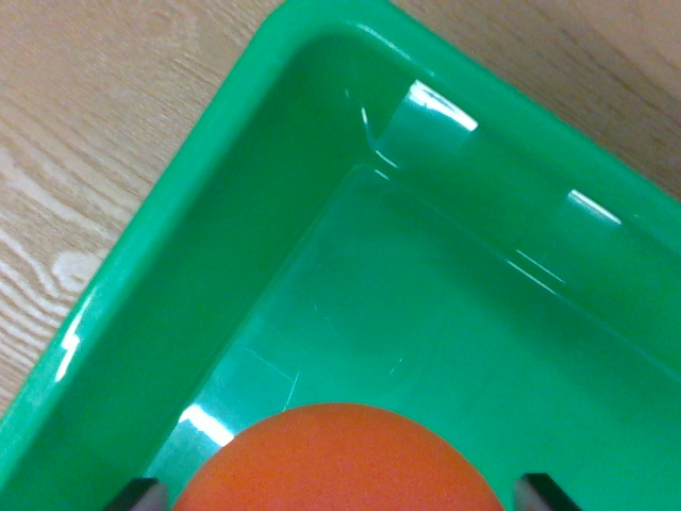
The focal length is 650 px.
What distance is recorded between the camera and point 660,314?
25.5 centimetres

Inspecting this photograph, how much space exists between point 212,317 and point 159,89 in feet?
0.379

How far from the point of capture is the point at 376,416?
142 mm

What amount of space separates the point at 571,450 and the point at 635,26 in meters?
0.198

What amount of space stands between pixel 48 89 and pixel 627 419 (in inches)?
12.45

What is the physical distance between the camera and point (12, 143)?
12.47 inches

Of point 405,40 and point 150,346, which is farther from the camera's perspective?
point 150,346

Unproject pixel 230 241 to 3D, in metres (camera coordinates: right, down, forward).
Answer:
(-0.040, -0.008, 0.227)

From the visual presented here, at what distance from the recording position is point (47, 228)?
1.048 ft

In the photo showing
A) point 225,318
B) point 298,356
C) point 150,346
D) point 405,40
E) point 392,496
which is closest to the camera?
point 392,496

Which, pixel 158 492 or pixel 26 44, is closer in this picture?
pixel 158 492

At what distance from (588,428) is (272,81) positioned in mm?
232

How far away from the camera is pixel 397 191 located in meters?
0.306

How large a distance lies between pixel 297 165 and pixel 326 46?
68 mm

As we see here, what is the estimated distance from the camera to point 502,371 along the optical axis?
0.312 meters

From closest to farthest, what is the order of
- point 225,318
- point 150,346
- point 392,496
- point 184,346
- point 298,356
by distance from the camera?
point 392,496
point 150,346
point 184,346
point 225,318
point 298,356

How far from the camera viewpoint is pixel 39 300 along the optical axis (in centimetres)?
32.3

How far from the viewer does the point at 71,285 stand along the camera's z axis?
32.1 centimetres

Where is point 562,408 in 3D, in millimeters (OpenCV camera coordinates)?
(104, 69, 312)

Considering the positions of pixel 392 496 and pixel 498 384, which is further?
pixel 498 384

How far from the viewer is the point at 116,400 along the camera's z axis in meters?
0.231

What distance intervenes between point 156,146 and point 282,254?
0.080 metres

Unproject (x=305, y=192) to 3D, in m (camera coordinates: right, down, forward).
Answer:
(-0.016, -0.030, 0.275)
